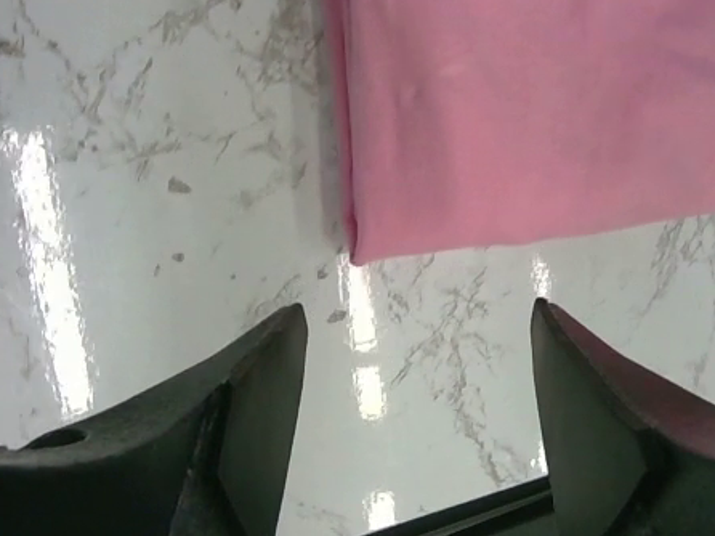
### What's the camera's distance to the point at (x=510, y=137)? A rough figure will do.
The distance between the lens and the point at (x=510, y=137) is 31 centimeters.

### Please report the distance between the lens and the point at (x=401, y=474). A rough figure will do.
Measured from the camera, the point at (x=401, y=474) is 38 centimeters away.

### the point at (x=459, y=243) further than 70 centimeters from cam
No.

